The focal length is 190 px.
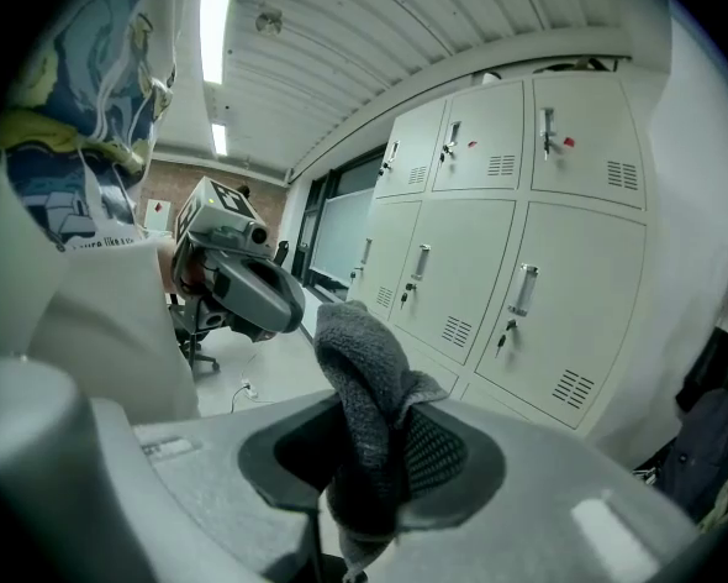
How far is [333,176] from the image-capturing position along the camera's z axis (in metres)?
3.484

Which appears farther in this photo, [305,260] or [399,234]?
[305,260]

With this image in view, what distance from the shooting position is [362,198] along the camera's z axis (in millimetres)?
2611

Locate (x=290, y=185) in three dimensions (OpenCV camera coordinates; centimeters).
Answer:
(-197.4, -280.9, 445.9)

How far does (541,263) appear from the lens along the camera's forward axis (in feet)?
0.968

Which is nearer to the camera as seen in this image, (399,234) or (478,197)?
(478,197)

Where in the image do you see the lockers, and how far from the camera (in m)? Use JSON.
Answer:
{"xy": [522, 264], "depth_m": 0.327}

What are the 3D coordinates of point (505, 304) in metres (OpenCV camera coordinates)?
(0.316, 0.028, 0.352)

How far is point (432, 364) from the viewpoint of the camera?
48.5 centimetres

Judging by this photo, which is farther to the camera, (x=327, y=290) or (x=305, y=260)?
(x=305, y=260)

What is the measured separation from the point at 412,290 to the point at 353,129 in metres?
2.722

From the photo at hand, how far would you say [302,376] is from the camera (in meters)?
1.603

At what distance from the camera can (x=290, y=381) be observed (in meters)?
1.500

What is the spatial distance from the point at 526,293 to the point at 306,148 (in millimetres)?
4236

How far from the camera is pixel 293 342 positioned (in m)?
2.147

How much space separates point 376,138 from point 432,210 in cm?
257.8

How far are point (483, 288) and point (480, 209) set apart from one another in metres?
0.210

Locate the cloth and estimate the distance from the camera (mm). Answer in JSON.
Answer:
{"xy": [368, 400], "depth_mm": 82}

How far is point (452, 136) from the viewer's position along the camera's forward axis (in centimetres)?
48.3
